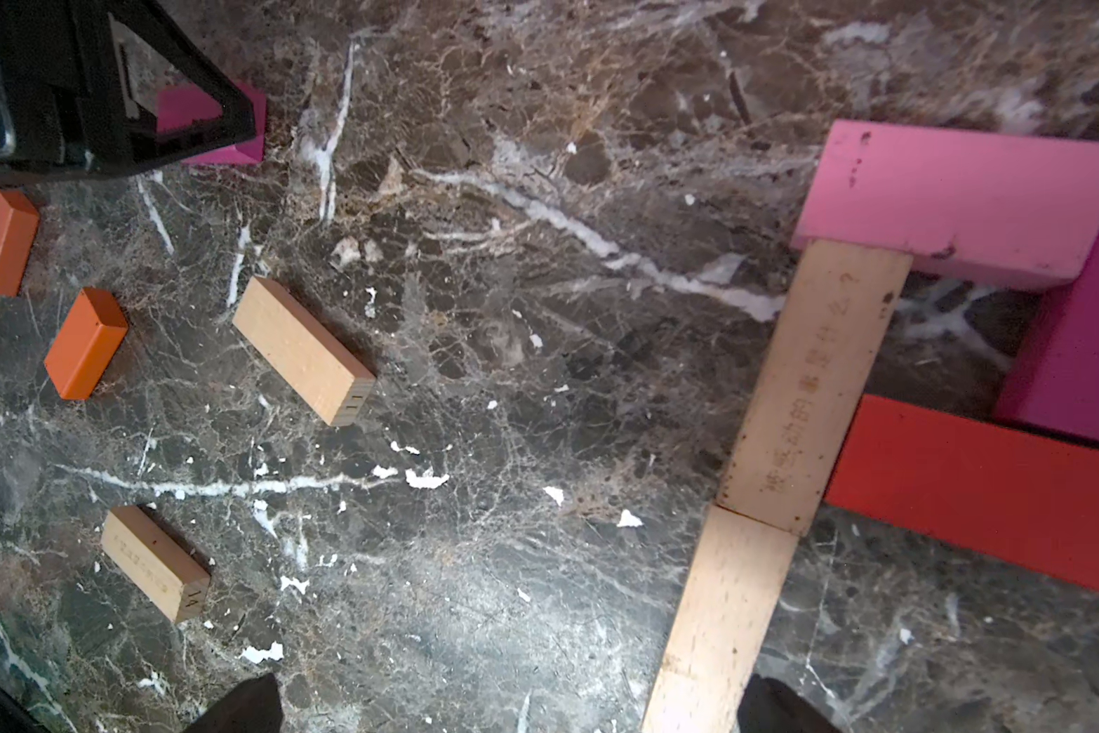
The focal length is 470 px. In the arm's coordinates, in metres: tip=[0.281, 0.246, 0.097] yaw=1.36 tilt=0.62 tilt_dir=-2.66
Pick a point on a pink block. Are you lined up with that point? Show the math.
Pink block: pixel (996, 204)
Where the gripper would land if it went straight down: (603, 581)
Offset right in the image ≈ 0.100 m
Offset up in the image ≈ 0.103 m
Image right, in the arm's axes = (cos(yaw), sin(yaw)) = (cos(1.36), sin(1.36)) = (0.209, 0.978)
Image up, in the arm's axes = (-sin(yaw), cos(yaw)) = (-0.978, 0.209)
Move = offset right × image right + offset up × image up = 0.100 × (0.209, 0.978) + 0.103 × (-0.978, 0.209) = (-0.080, 0.119) m
New position = tip + move = (0.281, 0.246) + (-0.080, 0.119) = (0.201, 0.365) m
Length of the move = √((-0.080)² + 0.119²) = 0.143 m
Lined up (within 0.02 m)? 0.143 ≥ 0.02, so no
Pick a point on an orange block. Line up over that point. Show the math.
Orange block: pixel (92, 330)
Where the gripper would land if it went straight down: (603, 581)
Offset right in the image ≈ -0.289 m
Offset up in the image ≈ 0.102 m
Image right, in the arm's axes = (cos(yaw), sin(yaw)) = (cos(1.36), sin(1.36)) = (0.209, 0.978)
Image up, in the arm's axes = (-sin(yaw), cos(yaw)) = (-0.978, 0.209)
Move = offset right × image right + offset up × image up = -0.289 × (0.209, 0.978) + 0.102 × (-0.978, 0.209) = (-0.160, -0.261) m
New position = tip + move = (0.281, 0.246) + (-0.160, -0.261) = (0.121, -0.015) m
Length of the move = √((-0.160)² + (-0.261)²) = 0.306 m
Lined up before moving (within 0.02 m)? 0.306 ≥ 0.02, so no
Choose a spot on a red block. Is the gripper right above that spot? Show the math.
Red block: pixel (1042, 503)
Where the gripper would land if it went straight down: (603, 581)
Offset right in the image ≈ 0.110 m
Offset up in the image ≈ 0.036 m
Image right, in the arm's axes = (cos(yaw), sin(yaw)) = (cos(1.36), sin(1.36)) = (0.209, 0.978)
Image up, in the arm's axes = (-sin(yaw), cos(yaw)) = (-0.978, 0.209)
Move = offset right × image right + offset up × image up = 0.110 × (0.209, 0.978) + 0.036 × (-0.978, 0.209) = (-0.012, 0.115) m
New position = tip + move = (0.281, 0.246) + (-0.012, 0.115) = (0.269, 0.361) m
Length of the move = √((-0.012)² + 0.115²) = 0.116 m
Lined up (within 0.02 m)? 0.116 ≥ 0.02, so no
